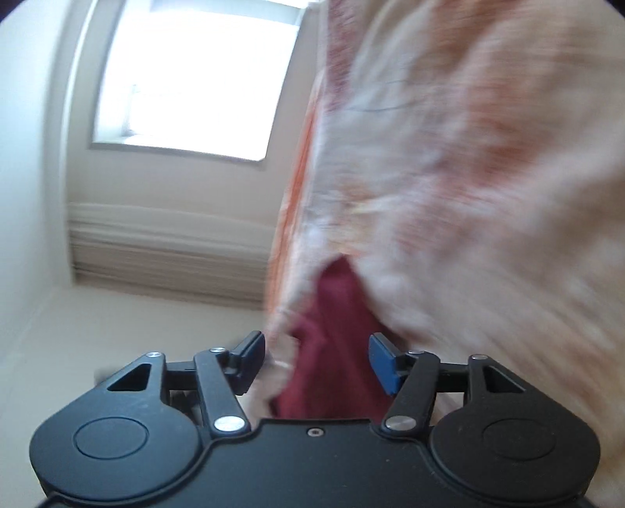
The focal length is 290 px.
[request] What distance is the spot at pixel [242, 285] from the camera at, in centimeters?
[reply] 251.9 cm.
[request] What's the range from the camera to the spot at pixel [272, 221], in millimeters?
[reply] 2430 mm.
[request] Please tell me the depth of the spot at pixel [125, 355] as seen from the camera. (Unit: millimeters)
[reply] 1815 mm.
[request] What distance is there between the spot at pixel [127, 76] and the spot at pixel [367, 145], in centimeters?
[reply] 292.6 cm.
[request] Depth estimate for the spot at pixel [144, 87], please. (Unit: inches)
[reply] 78.6 in.
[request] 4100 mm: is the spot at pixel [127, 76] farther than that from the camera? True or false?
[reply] False.
